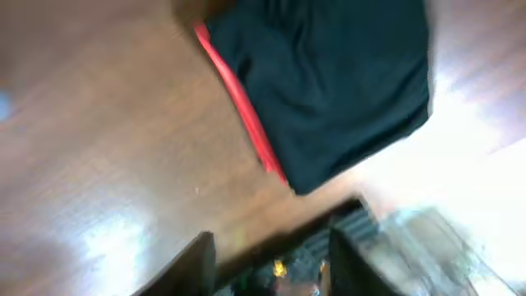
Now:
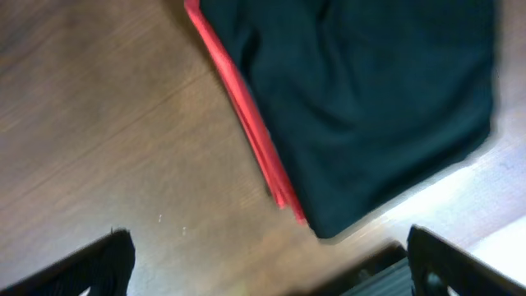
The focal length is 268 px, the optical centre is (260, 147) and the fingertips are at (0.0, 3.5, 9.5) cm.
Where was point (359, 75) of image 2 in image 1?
[326, 77]
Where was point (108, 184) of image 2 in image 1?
[139, 157]
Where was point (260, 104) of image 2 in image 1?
[252, 102]
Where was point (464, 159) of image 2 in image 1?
[406, 135]
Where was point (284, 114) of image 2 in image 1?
[271, 110]
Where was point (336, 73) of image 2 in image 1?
[308, 79]
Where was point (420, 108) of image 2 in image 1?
[372, 100]
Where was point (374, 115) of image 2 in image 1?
[337, 106]
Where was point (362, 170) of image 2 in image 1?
[326, 146]
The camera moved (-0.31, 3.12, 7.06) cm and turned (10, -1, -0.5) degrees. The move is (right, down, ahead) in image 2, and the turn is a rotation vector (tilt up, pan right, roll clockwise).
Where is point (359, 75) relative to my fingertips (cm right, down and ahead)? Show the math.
Match in image 1: (326, 77)
Lens distortion: small
Corrected for the turn = (326, 77) rotated by (-10, 1, 0.5) degrees = (329, 126)
Disparity in y = 126 - 75 = 51 px
Pixels from centre = 126 - 147 = -21 px
Depth = (focal length * move down - pixels from centre * move ahead) / disparity = (268 * 3.12 - (-21) * 7.06) / 51 = (836.16 - (-148.26)) / 51 = 984.42 / 51 = 19.3 cm
Right of the camera = (x - centre x) * depth / focal length = (359 - 260) * 19.3 / 268 = 7.1 cm
Down from the camera = (y - centre y) * depth / focal length = (75 - 147) * 19.3 / 268 = -5.2 cm
From the fingertips = (right, down, depth) - fingertips = (7.1, -5.2, 19.3) - (0.0, 3.5, 9.5) = (7.1, -8.7, 9.8) cm
Would the fingertips close on that exact spot? no
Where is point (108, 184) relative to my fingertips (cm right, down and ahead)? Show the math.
Match in image 1: (139, 157)
Lens distortion: small
Corrected for the turn = (139, 157) rotated by (-10, 1, 0.5) degrees = (142, 203)
Disparity in x = 142 - 108 = 34 px
Pixels from centre = 142 - 260 = -118 px
Depth = (focal length * move right - pixels from centre * move ahead) / disparity = (268 * (-0.31) - (-118) * 7.06) / 34 = (-83.08 - (-833.08)) / 34 = 750 / 34 = 22.1 cm
Right of the camera: about -12.7 cm
Down from the camera: about 3.1 cm
From the fingertips = (right, down, depth) - fingertips = (-12.7, 3.1, 22.1) - (0.0, 3.5, 9.5) = (-12.7, -0.4, 12.6) cm
Would the fingertips close on that exact spot? no
